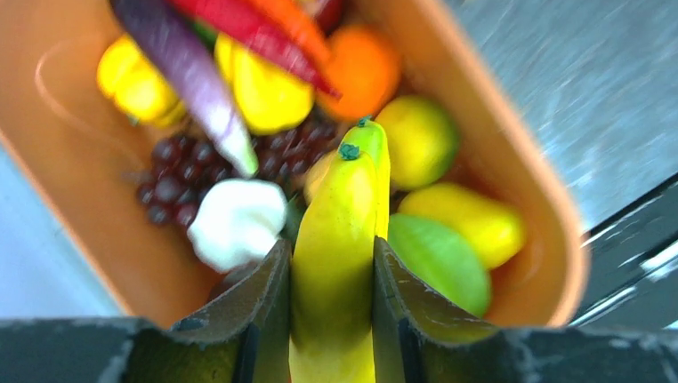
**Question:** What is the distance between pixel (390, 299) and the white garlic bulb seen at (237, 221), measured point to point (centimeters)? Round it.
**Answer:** 24 centimeters.

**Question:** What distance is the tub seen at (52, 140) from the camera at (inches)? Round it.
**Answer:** 11 inches.

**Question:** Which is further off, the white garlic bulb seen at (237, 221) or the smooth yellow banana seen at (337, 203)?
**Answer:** The white garlic bulb.

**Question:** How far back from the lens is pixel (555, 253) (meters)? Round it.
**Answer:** 0.24 meters.

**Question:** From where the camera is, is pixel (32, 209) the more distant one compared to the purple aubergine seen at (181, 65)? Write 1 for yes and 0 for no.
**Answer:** 1

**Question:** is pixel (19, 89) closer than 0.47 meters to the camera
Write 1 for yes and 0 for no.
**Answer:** 1

